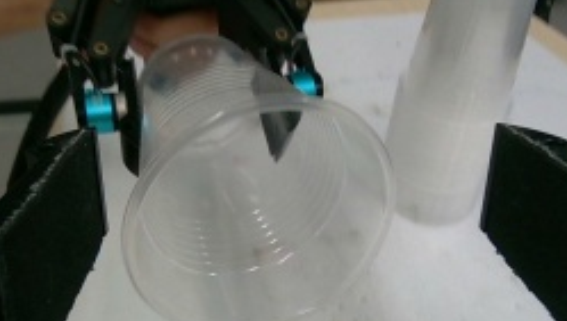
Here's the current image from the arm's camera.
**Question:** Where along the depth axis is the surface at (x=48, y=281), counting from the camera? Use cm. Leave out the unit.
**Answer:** 7.4

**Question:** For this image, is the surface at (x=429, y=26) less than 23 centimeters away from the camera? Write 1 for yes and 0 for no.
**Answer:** 0

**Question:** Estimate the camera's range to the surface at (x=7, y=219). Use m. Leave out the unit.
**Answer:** 0.063

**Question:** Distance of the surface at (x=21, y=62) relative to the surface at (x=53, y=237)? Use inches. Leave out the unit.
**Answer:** 78.0

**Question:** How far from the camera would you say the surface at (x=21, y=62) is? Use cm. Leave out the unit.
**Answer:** 176.9

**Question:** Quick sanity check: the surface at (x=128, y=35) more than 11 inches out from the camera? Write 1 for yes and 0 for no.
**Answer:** 0

